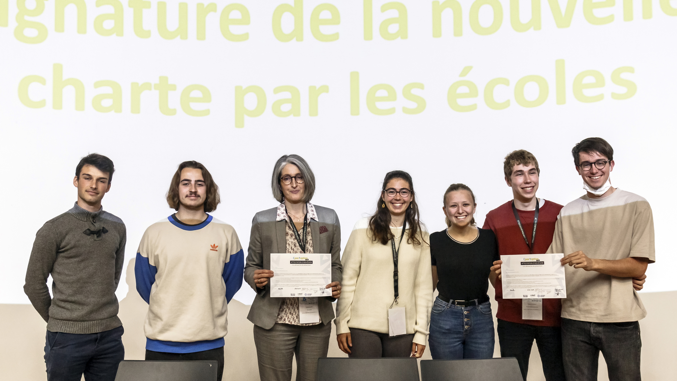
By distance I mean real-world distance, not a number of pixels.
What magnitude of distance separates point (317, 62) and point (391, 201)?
164 cm

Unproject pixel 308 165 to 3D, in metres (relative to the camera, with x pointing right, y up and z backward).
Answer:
(-0.17, 0.14, -2.54)

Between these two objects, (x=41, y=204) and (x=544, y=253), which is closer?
(x=544, y=253)

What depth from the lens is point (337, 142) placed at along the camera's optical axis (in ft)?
11.7

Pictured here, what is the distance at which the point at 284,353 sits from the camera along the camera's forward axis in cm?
238

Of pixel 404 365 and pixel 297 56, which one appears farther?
pixel 297 56

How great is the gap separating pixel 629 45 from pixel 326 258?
2.86 metres

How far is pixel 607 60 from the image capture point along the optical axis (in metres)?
3.31

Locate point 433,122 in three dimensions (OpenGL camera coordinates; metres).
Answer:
(0.76, 0.55, -3.52)

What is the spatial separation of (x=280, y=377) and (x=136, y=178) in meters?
2.00

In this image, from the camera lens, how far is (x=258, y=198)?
3.52m

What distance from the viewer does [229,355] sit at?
3.75 m

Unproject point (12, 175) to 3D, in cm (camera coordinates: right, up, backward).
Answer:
(-247, 12, -332)

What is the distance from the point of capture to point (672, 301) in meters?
3.36

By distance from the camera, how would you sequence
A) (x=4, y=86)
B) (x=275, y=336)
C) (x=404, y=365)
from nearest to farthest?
(x=404, y=365), (x=275, y=336), (x=4, y=86)

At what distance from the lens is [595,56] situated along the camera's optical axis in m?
3.32

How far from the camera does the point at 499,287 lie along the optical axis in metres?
2.57

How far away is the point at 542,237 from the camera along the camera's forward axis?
2.50 m

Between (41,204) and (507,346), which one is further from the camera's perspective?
(41,204)

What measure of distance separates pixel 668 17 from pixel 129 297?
4.72m

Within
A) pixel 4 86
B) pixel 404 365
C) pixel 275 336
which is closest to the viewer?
pixel 404 365

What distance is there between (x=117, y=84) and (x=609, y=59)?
379cm

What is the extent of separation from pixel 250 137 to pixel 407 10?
1.64 m
